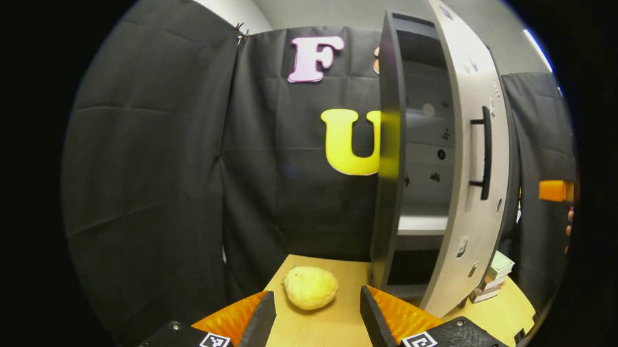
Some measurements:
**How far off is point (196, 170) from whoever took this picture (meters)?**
The distance from the camera to point (196, 170) is 0.920 m.

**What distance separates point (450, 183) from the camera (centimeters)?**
The camera sees point (450, 183) at a depth of 69.8 cm.

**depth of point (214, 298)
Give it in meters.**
The camera is separated from point (214, 298) by 0.943 m.

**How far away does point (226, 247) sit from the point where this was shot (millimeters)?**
Seen from the camera, point (226, 247) lies at a depth of 1095 mm.

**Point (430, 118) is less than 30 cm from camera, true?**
nope

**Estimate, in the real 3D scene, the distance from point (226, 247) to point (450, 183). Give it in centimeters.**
The straight-line distance between point (226, 247) and point (450, 183) is 116.5 cm.

